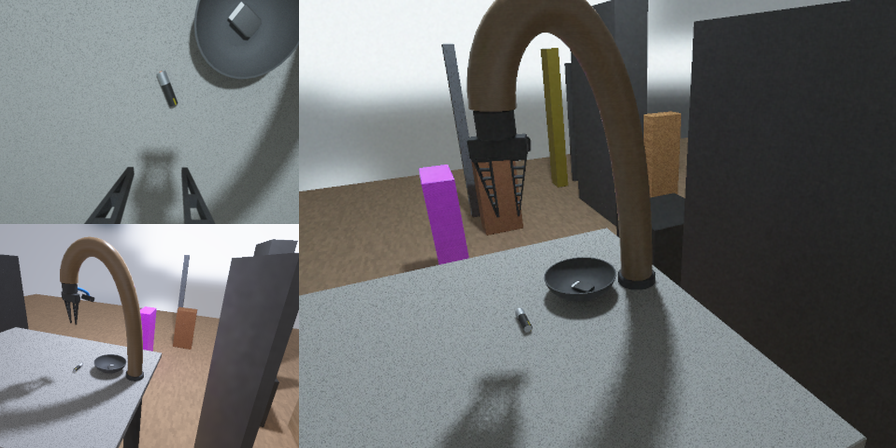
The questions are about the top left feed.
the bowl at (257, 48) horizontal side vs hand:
right
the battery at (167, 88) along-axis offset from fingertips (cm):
22.4
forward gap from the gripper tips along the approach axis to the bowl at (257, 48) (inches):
9.4
